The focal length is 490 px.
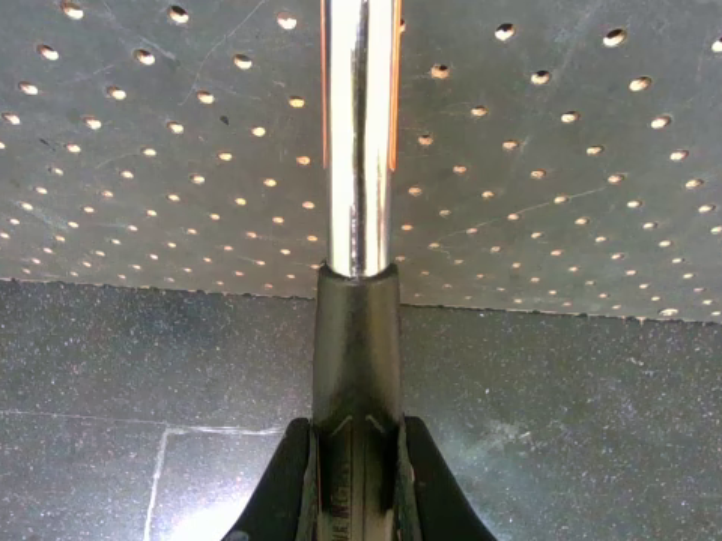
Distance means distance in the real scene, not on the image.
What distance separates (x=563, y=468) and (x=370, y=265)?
0.218 m

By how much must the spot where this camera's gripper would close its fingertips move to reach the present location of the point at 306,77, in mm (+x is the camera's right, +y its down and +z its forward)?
(-14, -83, 33)

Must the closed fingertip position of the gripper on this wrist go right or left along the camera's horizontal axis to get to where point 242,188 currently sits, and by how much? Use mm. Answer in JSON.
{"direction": "left", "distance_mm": 42}

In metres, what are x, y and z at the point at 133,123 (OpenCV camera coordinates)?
(-0.071, -0.046, 0.153)

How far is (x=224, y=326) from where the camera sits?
26.4 centimetres

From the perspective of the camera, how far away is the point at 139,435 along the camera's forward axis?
24.8cm

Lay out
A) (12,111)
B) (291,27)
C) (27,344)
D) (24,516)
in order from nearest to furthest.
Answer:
(291,27) < (12,111) < (24,516) < (27,344)

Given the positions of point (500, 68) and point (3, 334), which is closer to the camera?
point (500, 68)

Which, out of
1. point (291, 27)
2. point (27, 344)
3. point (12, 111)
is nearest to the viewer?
point (291, 27)

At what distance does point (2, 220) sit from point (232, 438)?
0.477 ft

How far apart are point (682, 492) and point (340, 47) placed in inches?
10.81

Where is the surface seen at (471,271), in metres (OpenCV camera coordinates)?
(0.051, 0.000, 0.228)

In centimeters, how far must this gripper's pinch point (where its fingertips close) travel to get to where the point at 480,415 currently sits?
17.1

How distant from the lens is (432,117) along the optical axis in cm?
14.3

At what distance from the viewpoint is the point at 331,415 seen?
85 mm

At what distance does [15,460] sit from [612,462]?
0.301m

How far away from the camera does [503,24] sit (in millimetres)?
115

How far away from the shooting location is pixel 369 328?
8.1 cm

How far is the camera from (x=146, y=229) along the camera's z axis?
0.695 feet

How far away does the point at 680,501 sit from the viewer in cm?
24.1

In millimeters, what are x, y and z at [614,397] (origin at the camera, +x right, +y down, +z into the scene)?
(131, 66, 255)

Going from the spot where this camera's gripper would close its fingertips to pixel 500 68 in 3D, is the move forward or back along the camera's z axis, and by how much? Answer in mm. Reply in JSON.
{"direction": "forward", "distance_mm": 27}

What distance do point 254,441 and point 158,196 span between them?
132mm

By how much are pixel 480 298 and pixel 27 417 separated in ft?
0.794

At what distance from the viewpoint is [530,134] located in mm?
146

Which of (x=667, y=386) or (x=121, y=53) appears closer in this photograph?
(x=121, y=53)

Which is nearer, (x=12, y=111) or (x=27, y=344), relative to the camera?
(x=12, y=111)
